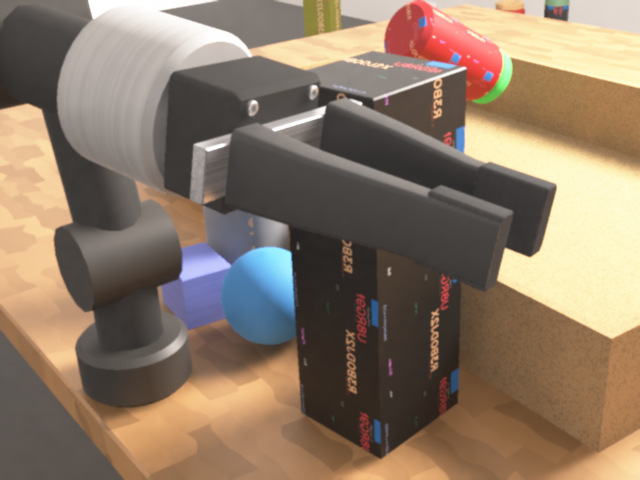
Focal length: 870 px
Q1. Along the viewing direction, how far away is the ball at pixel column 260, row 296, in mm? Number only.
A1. 569

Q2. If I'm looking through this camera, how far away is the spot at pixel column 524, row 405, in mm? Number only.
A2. 532

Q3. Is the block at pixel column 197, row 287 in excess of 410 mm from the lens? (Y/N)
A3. Y

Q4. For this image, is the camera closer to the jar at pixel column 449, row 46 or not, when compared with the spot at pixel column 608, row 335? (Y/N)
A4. N

